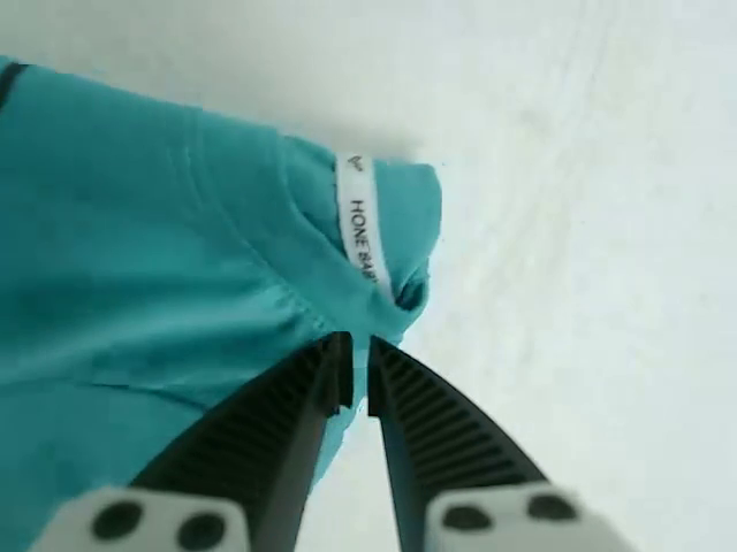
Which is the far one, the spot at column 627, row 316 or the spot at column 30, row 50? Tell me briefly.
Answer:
Looks like the spot at column 627, row 316.
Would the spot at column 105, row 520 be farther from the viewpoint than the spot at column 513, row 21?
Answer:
No.
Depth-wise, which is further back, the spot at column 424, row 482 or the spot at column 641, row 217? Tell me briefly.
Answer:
Farther: the spot at column 641, row 217
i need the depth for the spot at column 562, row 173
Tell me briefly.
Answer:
Around 15.7cm.
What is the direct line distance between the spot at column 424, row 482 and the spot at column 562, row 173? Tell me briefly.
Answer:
Approximately 10.8cm.
